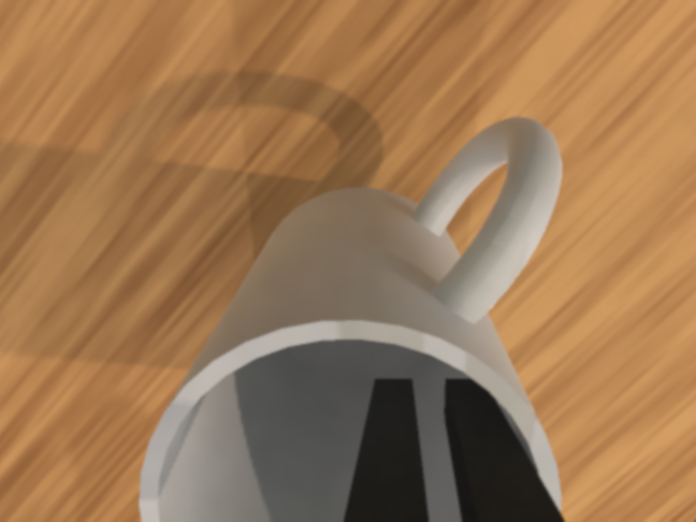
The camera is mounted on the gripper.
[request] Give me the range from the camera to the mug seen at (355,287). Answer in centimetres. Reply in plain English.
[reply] In this image, the depth of the mug seen at (355,287) is roughly 11.2 cm.
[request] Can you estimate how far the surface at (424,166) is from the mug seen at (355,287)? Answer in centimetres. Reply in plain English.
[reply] The mug seen at (355,287) and the surface at (424,166) sit about 10.2 cm from each other.
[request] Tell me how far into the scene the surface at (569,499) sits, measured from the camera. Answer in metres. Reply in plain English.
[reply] In camera coordinates, the surface at (569,499) has a depth of 0.237 m.
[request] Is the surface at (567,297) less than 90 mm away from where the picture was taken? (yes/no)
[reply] No
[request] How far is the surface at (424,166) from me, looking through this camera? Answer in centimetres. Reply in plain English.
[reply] In this image, the depth of the surface at (424,166) is roughly 20.5 cm.
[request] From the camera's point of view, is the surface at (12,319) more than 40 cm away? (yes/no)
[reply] No
